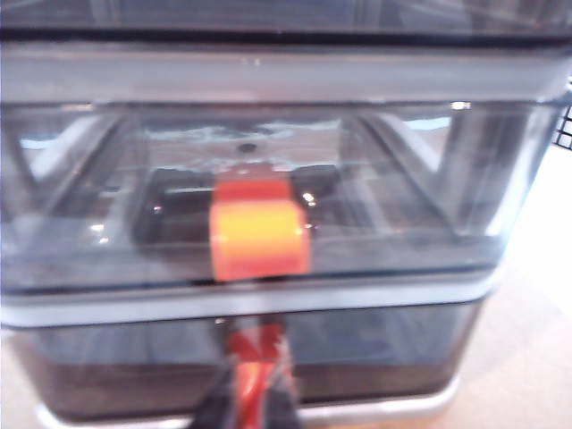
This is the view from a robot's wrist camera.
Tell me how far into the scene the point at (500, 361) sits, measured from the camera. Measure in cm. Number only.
25.8
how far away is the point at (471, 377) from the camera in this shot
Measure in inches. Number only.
9.7
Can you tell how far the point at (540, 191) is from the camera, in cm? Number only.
47.3
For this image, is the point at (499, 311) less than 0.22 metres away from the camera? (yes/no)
no
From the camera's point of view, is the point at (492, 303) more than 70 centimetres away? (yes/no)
no
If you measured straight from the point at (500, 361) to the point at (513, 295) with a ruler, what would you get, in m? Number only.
0.075
